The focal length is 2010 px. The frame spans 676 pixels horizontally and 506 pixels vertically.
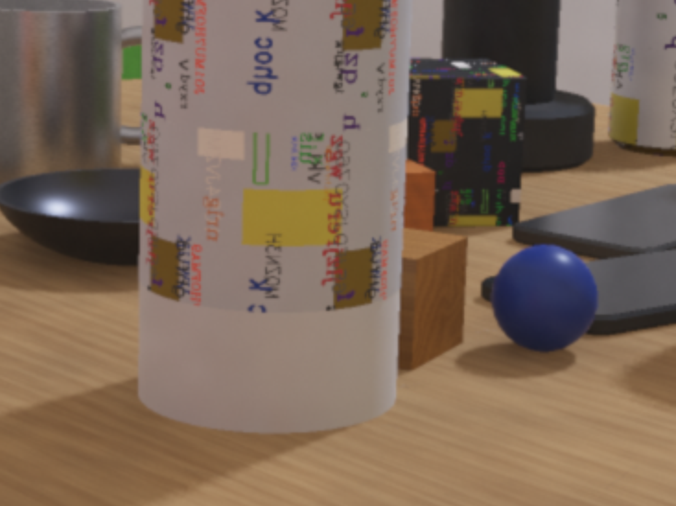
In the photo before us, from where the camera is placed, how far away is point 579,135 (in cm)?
111.9

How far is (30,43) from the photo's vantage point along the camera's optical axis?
1003 millimetres

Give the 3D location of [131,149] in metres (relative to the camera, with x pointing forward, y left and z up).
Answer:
(1.138, 0.117, 0.058)

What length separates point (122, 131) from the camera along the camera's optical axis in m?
1.052

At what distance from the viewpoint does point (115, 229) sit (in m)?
0.827

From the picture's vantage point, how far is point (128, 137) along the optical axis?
105.2 centimetres

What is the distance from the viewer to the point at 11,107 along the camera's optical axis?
3.318 feet

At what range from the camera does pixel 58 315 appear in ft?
2.555

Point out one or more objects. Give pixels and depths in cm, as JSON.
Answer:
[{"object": "phone", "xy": [632, 223], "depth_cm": 94.4}]

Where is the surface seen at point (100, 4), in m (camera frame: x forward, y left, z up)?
(1.064, 0.126, 0.132)

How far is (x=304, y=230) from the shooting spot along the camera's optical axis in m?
0.631
